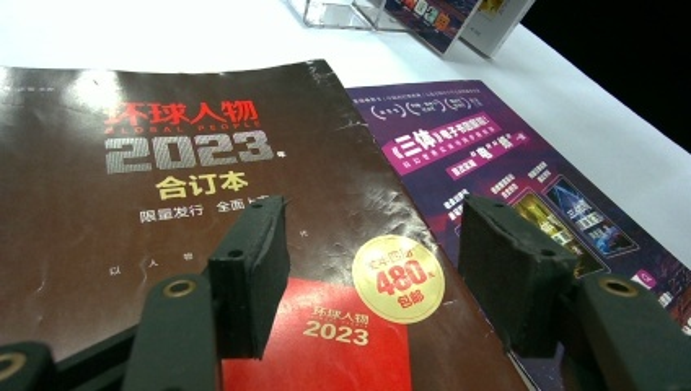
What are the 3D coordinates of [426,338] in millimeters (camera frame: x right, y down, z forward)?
(35, 61, 151)

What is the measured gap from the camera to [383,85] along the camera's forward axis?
0.27m

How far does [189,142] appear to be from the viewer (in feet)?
0.60

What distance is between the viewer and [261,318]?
7.7 cm

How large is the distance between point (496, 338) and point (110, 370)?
0.15m

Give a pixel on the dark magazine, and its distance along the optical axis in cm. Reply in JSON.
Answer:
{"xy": [163, 186], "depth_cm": 16.2}

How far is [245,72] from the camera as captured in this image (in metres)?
0.23

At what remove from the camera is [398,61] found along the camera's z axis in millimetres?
323

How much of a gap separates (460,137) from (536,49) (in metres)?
0.32

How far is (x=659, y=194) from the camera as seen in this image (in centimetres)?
30.8

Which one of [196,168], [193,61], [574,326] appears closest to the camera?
[574,326]

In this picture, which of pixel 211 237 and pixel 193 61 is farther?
pixel 193 61

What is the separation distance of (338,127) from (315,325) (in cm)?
12.2

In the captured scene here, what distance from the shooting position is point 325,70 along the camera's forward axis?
0.809 ft

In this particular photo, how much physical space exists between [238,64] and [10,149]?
0.446 feet

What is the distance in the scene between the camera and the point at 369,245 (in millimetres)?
174

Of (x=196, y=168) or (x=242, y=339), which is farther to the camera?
(x=196, y=168)

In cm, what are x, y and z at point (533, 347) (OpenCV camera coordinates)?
(4.0, 3.2, 7.5)
